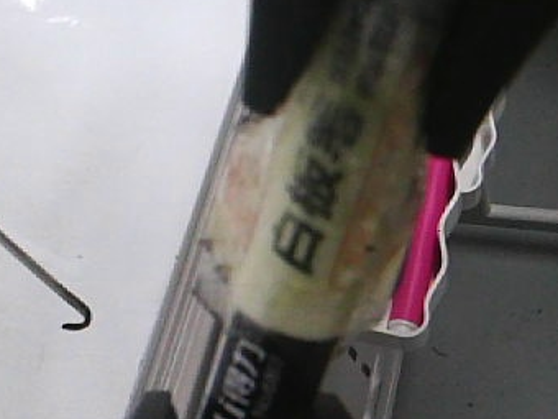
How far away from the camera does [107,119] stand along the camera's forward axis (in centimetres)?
24.7

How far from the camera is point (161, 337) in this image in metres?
0.242

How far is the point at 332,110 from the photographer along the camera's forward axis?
9.1 cm

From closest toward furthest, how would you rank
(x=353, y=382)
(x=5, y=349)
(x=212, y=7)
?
(x=5, y=349) < (x=212, y=7) < (x=353, y=382)

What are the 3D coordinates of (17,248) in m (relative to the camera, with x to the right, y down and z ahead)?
(-0.073, 0.011, 0.224)

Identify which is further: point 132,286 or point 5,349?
point 132,286

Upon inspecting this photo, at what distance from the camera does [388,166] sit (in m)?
0.094

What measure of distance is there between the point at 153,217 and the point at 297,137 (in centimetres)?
15.9

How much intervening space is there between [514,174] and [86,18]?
3.255 ft

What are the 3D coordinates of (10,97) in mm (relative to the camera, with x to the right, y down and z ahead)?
(-77, -32, 231)

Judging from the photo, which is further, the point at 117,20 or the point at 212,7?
the point at 212,7

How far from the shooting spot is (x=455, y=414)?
3.397 feet

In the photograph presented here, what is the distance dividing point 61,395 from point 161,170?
7.5 centimetres

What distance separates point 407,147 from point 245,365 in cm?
3.5

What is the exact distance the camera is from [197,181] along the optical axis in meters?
0.260

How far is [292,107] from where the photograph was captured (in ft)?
0.309

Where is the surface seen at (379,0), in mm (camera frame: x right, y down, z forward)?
(11, -22, 86)

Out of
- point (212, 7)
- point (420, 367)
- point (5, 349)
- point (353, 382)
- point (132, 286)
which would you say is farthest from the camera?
point (420, 367)

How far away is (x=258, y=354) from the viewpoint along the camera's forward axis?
10.3 cm

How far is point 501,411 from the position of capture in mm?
1021

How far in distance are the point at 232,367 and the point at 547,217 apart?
986 mm

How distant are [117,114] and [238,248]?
154 millimetres

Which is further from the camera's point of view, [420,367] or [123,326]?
[420,367]
